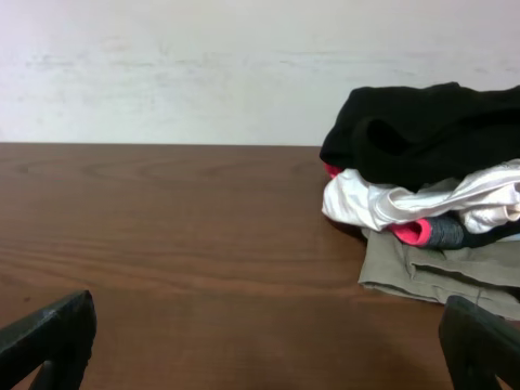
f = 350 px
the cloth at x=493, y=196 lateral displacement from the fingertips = 186 mm to the right.
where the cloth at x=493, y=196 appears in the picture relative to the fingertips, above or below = Above.
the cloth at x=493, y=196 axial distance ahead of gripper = 192 mm.
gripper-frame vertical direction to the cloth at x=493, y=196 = Down.
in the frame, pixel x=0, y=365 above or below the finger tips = Below.
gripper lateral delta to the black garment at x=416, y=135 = 130 mm to the right.
